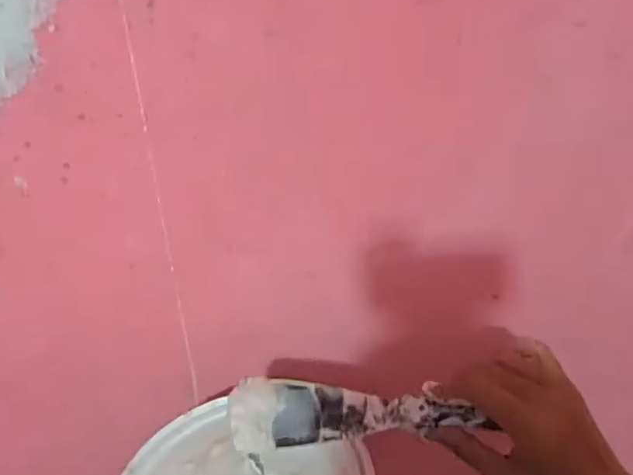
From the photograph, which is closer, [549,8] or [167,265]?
[549,8]

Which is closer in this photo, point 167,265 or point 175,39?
point 175,39

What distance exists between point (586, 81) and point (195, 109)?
0.985ft

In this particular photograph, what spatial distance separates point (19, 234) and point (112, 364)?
0.519 feet

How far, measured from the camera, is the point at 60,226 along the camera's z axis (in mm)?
469

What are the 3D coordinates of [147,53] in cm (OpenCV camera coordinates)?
(-11.9, -12.9, 40.8)

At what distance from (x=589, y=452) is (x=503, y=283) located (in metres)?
0.182

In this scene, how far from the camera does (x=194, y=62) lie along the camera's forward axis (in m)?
0.418

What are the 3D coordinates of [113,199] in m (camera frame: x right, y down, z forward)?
(-0.161, -0.030, 0.460)

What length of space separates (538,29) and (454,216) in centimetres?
15.7

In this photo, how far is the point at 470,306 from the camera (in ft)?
1.807

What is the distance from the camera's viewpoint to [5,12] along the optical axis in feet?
1.262

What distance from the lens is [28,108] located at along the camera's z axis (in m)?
0.418

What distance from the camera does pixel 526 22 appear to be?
44.8 cm

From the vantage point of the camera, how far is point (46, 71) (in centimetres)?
40.7

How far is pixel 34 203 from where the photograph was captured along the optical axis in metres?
0.455

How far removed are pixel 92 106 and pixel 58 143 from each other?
0.040m

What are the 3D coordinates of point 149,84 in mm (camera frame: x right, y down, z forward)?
(-121, -110, 419)

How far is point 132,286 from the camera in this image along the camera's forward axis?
0.509 meters

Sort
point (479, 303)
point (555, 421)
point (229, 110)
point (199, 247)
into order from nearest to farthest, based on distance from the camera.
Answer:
point (555, 421)
point (229, 110)
point (199, 247)
point (479, 303)

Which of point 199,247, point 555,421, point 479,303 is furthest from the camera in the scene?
point 479,303

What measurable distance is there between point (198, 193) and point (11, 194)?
145mm

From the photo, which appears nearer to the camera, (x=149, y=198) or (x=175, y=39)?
(x=175, y=39)
